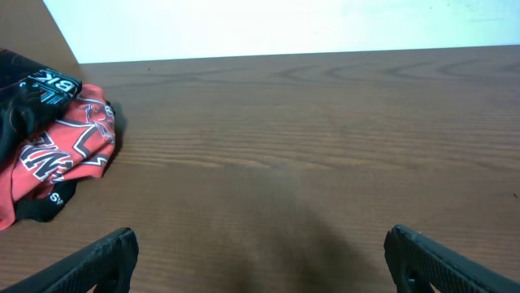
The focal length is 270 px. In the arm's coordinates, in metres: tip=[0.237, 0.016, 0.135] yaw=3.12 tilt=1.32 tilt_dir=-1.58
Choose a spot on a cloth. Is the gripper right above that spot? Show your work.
Cloth: pixel (66, 155)
Where the gripper would land: below the picture
Error right in the picture ≈ -0.247 m
Error up in the picture ≈ 0.188 m
Picture right, in the arm's axes = (cos(yaw), sin(yaw)) = (cos(3.12), sin(3.12)) = (-1.000, 0.022)
Picture up, in the arm's axes = (-sin(yaw), cos(yaw)) = (-0.022, -1.000)
Move = error right × picture right + error up × picture up = -0.247 × (-1.000, 0.022) + 0.188 × (-0.022, -1.000) = (0.243, -0.193) m
Target = tip + move = (0.237, 0.016) + (0.243, -0.193) = (0.480, -0.177) m
Length of the move = √(0.243² + (-0.193)²) = 0.310 m
Lined up (within 0.02 m)? 0.310 ≥ 0.02, so no
